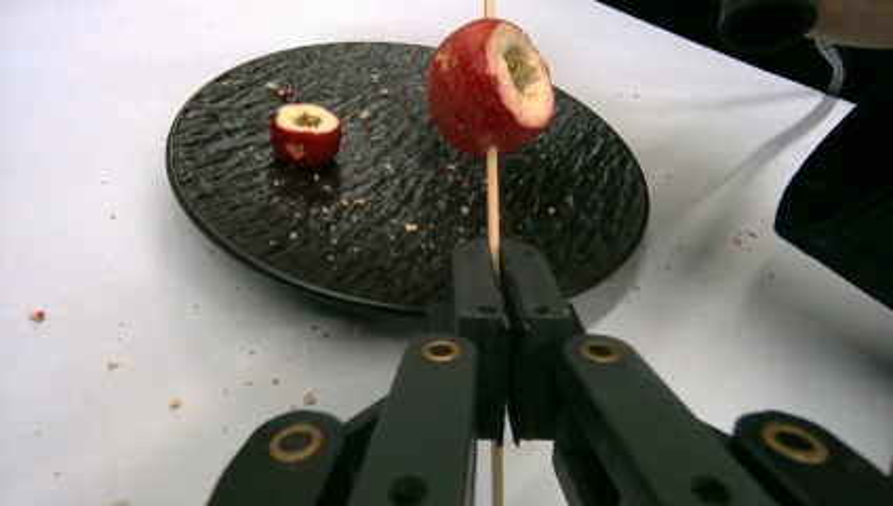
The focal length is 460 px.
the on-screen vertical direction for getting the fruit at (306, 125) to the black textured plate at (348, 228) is down
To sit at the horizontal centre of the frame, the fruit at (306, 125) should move right.
